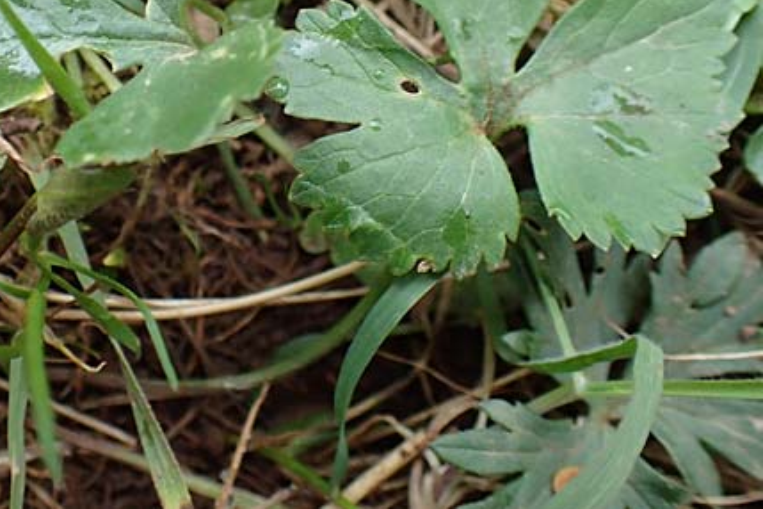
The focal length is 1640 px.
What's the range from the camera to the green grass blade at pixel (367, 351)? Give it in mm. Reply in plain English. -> Approximately 235 millimetres.
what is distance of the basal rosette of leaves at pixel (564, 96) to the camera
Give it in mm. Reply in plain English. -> Close to 239 millimetres.
